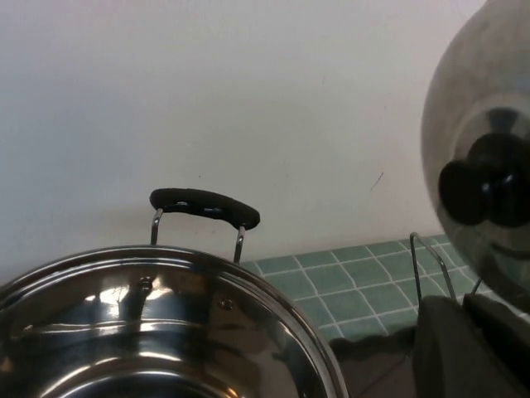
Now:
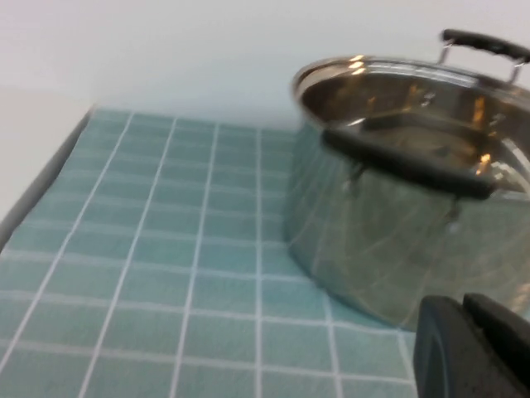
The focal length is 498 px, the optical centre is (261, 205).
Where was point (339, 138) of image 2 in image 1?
out of view
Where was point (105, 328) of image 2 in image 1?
out of view
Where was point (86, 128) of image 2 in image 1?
out of view
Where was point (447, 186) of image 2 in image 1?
out of view
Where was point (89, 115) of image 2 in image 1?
out of view
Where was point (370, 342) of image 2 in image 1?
out of view
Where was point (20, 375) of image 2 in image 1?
out of view
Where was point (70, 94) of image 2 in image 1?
out of view
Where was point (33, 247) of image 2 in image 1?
out of view
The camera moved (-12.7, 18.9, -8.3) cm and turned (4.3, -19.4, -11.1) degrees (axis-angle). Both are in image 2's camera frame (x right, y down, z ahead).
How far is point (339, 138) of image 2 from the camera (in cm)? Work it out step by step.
Same point in image 1: out of view, so can't triangulate
Estimated depth ≈ 25.7 cm
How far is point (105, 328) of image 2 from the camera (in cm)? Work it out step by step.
Same point in image 1: out of view, so can't triangulate
Estimated depth ≈ 32.8 cm
